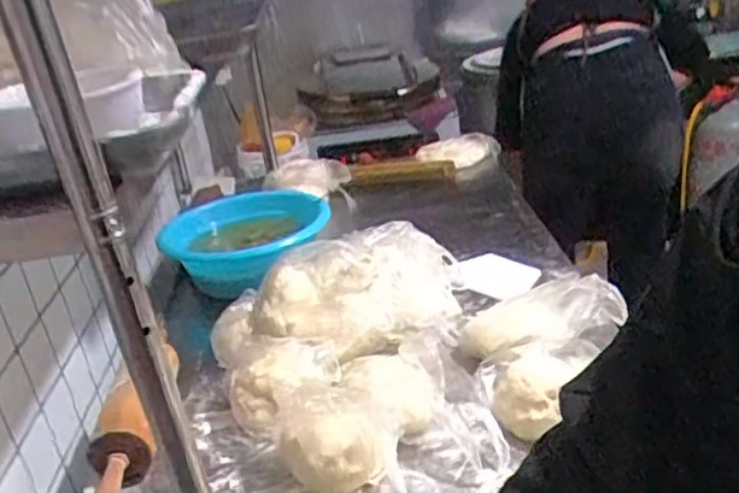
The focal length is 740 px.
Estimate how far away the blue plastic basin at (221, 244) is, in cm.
154.5
